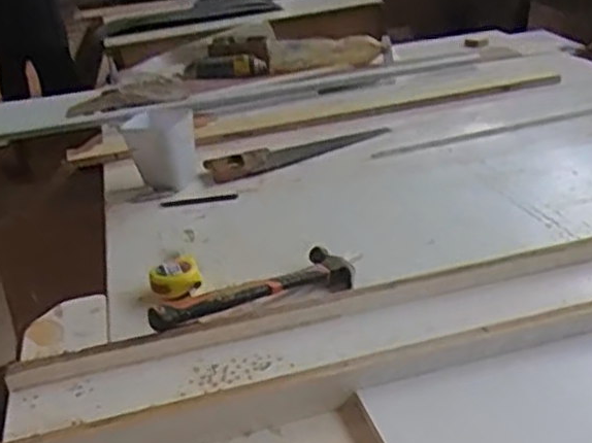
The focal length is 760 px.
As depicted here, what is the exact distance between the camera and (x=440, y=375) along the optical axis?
2.483 ft

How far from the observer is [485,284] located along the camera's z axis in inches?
34.88

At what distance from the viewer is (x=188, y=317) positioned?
2.849 ft

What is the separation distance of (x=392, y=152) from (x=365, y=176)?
120 millimetres

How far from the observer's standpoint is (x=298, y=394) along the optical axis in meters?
0.741

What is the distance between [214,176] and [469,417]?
0.809 meters

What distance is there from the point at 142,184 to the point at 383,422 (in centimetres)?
78.4

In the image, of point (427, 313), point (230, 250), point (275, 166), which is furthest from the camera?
point (275, 166)

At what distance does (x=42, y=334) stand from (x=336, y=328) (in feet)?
1.251

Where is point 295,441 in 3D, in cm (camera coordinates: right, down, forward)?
(-0.1, 20.9, 71.3)

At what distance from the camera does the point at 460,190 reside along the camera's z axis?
1.256m

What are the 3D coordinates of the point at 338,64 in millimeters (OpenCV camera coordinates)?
(114, -418, 2040)

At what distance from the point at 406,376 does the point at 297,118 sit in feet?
3.241

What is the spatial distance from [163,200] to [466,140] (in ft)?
1.876

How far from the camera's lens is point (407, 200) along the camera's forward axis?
1261 mm

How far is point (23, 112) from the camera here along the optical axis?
8.910ft

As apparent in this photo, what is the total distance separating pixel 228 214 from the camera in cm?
125.8

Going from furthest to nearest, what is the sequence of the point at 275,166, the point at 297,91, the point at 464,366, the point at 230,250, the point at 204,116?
the point at 297,91, the point at 204,116, the point at 275,166, the point at 230,250, the point at 464,366

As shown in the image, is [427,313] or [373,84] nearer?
[427,313]

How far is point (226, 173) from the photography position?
1428 mm

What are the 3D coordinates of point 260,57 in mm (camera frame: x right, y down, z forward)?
(-97, -452, 2121)

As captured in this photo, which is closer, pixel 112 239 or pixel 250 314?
pixel 250 314

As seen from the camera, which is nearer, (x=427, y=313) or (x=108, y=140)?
(x=427, y=313)
